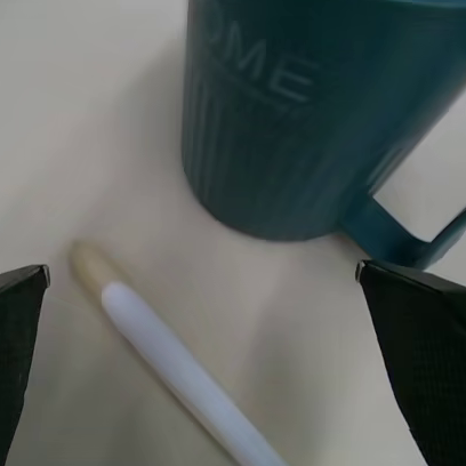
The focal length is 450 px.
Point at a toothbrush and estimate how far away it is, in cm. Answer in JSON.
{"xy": [193, 387], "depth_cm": 13.1}
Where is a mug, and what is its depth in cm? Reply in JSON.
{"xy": [329, 113], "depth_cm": 9.8}
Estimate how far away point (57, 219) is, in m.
0.15
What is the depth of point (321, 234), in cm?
15.2
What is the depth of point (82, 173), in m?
0.17
